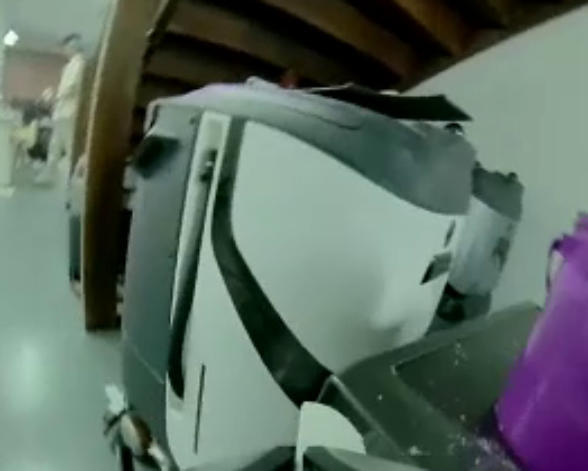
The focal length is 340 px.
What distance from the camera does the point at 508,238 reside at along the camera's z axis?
1081 millimetres

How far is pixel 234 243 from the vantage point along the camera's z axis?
20.83 inches

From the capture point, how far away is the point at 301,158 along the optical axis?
460mm

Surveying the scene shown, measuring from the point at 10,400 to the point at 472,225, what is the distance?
1766 millimetres

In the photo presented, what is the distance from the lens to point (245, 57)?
4.969 feet

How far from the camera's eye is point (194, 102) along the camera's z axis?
60.6 centimetres

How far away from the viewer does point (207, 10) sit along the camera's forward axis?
1226 millimetres

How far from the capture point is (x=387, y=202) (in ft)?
1.44

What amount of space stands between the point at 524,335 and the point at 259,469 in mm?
442

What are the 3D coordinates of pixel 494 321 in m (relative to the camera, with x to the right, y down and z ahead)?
(0.270, 0.110, 0.401)

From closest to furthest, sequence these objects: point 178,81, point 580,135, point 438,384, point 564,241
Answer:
point 564,241
point 438,384
point 580,135
point 178,81

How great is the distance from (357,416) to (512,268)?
1.47 meters

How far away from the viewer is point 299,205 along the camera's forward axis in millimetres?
470

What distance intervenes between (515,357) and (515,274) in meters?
1.25

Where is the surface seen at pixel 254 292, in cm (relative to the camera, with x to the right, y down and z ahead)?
(-6.1, 8.7, 51.1)

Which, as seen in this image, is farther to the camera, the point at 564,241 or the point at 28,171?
the point at 28,171

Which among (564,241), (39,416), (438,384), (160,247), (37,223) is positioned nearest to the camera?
(564,241)

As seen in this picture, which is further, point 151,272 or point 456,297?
point 456,297

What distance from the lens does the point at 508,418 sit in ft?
0.65

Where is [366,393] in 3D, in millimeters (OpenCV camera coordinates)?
(51, 110, 217)

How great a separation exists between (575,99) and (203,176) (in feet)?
4.80

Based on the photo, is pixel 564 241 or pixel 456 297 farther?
pixel 456 297

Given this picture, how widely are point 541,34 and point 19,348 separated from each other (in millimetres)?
2663
